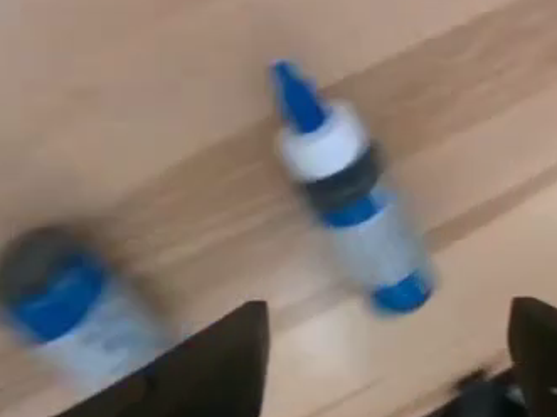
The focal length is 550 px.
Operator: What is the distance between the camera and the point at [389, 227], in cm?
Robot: I'd estimate 20.5 cm.
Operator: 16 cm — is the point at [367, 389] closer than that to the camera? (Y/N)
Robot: N.
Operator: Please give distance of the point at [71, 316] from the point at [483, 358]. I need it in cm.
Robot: Roughly 24.6 cm.
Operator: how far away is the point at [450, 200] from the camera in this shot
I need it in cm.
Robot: Its depth is about 25.0 cm.
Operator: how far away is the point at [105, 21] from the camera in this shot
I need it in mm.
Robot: It's 175 mm away.
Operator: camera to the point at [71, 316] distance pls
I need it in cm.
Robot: I'd estimate 18.5 cm.
